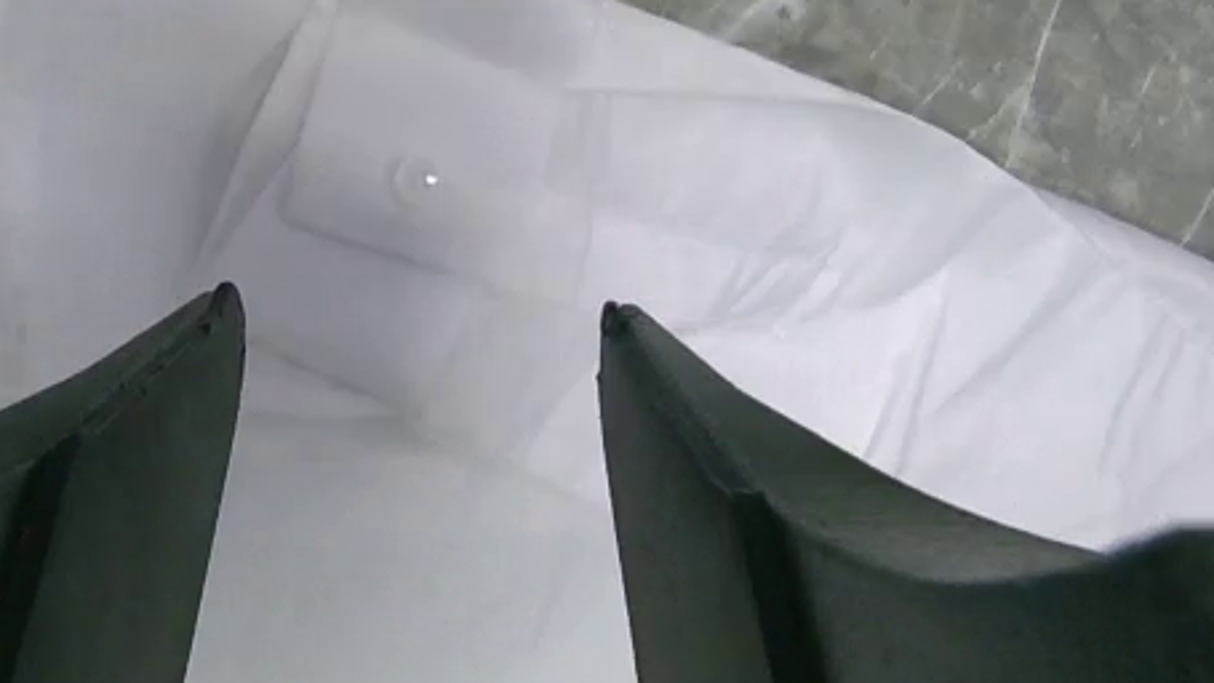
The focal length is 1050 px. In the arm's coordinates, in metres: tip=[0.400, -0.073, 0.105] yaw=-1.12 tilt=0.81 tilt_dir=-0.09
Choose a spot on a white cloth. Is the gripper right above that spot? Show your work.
White cloth: pixel (172, 84)
Going straight down, the gripper lands at: (236, 195)
Offset right in the picture ≈ -0.012 m
Offset up in the picture ≈ 0.025 m
Picture right, in the arm's axes = (cos(yaw), sin(yaw)) = (cos(-1.12), sin(-1.12)) = (0.436, -0.900)
Picture up, in the arm's axes = (-sin(yaw), cos(yaw)) = (0.900, 0.436)
Move = offset right · picture right + offset up · picture up = -0.012 · (0.436, -0.900) + 0.025 · (0.900, 0.436) = (0.017, 0.022) m
Goal = tip + move = (0.400, -0.073) + (0.017, 0.022) = (0.417, -0.051) m
Length of the move = √(0.017² + 0.022²) = 0.028 m
Lined up (within 0.02 m)? 0.028 ≥ 0.02, so no
